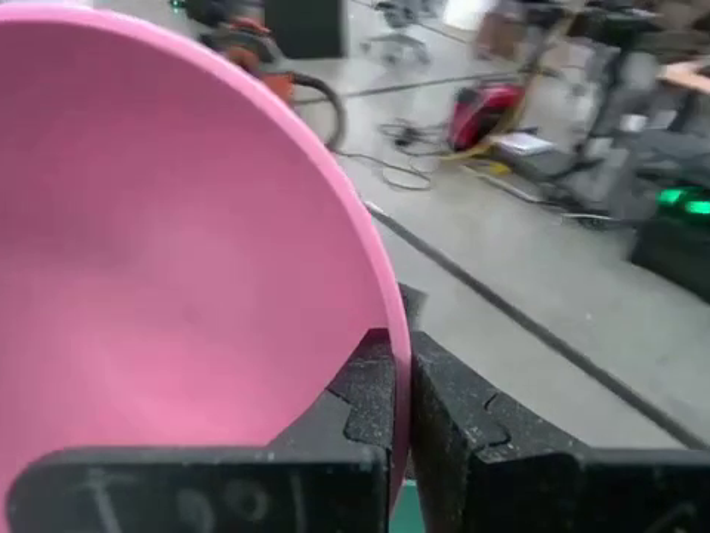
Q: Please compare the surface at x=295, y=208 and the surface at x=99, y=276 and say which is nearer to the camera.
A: surface at x=295, y=208
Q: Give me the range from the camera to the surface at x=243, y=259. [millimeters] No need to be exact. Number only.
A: 141
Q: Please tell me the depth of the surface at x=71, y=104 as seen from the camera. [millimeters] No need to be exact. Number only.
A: 118
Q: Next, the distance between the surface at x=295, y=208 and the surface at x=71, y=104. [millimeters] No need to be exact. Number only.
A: 61
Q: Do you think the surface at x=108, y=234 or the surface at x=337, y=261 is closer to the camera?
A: surface at x=337, y=261
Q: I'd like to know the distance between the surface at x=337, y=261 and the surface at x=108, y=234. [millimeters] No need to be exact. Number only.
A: 75
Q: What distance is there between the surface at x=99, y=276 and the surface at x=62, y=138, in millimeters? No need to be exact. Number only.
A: 44
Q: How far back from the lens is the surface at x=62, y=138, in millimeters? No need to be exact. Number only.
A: 126
